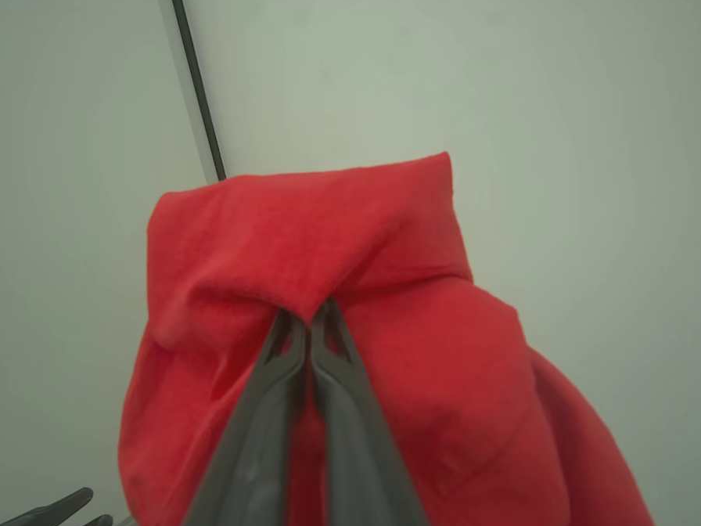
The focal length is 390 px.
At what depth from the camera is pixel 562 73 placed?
0.396 meters

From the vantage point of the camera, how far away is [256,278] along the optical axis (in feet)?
0.320

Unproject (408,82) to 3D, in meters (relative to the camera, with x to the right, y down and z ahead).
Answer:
(0.074, -0.229, 0.507)

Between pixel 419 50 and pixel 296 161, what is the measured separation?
281 millimetres

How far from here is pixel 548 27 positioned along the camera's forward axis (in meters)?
0.393

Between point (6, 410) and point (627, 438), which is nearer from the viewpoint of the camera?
point (627, 438)

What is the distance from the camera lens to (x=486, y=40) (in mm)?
434

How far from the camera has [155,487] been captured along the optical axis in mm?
102

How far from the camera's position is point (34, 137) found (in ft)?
1.848

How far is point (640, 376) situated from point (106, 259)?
78.7 centimetres

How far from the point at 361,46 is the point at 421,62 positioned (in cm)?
9.7

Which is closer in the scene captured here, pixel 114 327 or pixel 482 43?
pixel 482 43

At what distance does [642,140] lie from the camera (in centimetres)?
36.9

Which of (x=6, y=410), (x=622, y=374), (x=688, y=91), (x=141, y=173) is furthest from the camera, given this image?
(x=141, y=173)

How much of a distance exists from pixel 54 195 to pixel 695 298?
84.6 centimetres

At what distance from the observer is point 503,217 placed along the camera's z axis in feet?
1.563

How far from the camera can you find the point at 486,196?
48.4 cm

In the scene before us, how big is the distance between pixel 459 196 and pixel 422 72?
159mm

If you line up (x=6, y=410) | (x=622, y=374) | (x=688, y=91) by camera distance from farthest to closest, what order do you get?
(x=6, y=410), (x=622, y=374), (x=688, y=91)

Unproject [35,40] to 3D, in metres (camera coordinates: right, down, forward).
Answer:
(-0.487, -0.348, 0.565)

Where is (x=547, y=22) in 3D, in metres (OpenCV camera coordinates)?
(0.192, -0.234, 0.393)

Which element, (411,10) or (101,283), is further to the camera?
(101,283)

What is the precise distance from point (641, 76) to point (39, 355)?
2.772 ft
